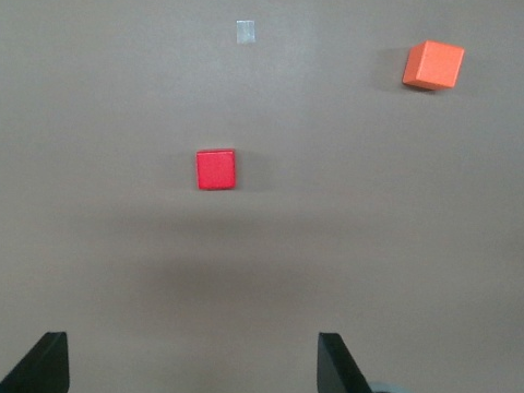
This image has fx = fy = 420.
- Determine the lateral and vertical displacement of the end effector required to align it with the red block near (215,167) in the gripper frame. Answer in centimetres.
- 0.3 centimetres right, 4.8 centimetres up.
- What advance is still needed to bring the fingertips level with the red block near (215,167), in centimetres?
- 38.7 centimetres.
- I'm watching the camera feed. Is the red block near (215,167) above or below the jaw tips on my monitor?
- Above.
